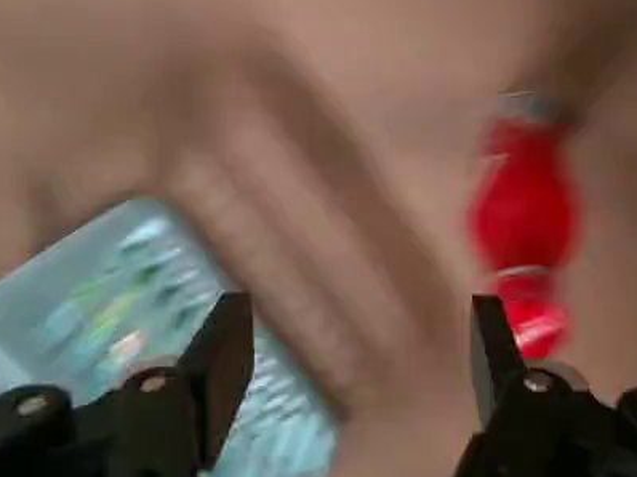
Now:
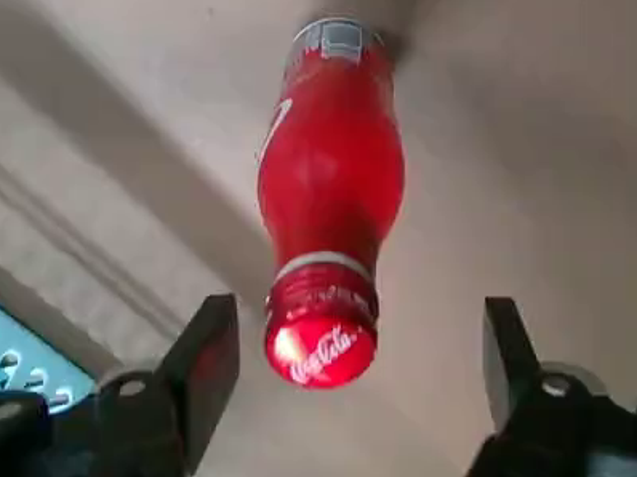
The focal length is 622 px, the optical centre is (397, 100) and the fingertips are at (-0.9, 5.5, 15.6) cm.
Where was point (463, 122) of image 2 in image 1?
[630, 191]
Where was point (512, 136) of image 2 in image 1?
out of view
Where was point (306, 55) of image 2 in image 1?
[507, 121]
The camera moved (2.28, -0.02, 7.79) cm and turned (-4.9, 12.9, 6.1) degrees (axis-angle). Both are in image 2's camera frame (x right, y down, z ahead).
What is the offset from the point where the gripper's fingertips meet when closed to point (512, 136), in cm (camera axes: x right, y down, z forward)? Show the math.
Same point in image 1: out of view, so can't triangulate
Estimated depth ≈ 34.1 cm
Right of the camera = (x − centre x) × depth ÷ focal length = (512 − 397) × 34.1 ÷ 622 = 6.3 cm
Down from the camera = (y − centre y) × depth ÷ focal length = (136 − 100) × 34.1 ÷ 622 = 2.0 cm
Offset = (right, down, depth) − fingertips = (6.3, 2.0, 34.1) − (-0.9, 5.5, 15.6) = (7.2, -3.5, 18.5) cm
If I closed now, would that point be between the fingertips? no
